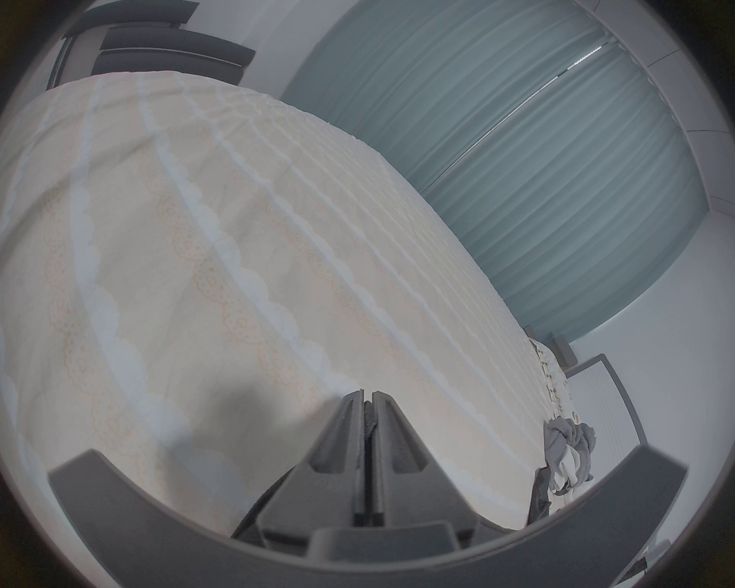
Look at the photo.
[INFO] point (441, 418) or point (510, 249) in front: point (441, 418)
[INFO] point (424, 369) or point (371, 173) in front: point (424, 369)
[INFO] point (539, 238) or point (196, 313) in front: point (196, 313)
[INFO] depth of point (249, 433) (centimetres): 6.8
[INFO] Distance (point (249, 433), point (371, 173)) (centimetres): 56.7
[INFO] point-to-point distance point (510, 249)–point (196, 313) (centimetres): 157.0
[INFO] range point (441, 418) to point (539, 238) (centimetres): 151.4
